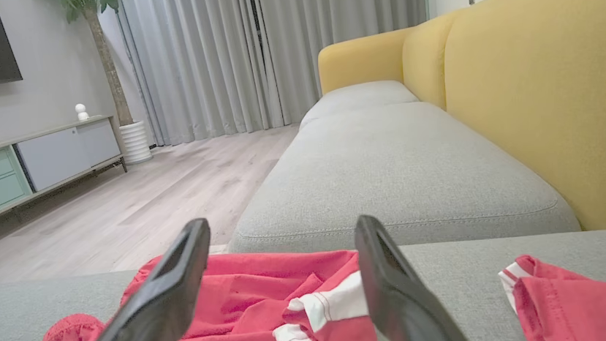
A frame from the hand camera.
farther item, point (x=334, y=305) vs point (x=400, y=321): point (x=334, y=305)
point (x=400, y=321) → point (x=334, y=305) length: 18 cm
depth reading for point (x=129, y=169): 309 cm
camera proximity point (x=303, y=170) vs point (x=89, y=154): point (x=303, y=170)
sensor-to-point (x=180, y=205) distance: 188 cm
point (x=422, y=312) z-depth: 8 cm
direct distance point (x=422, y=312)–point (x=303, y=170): 73 cm
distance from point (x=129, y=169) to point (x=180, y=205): 151 cm
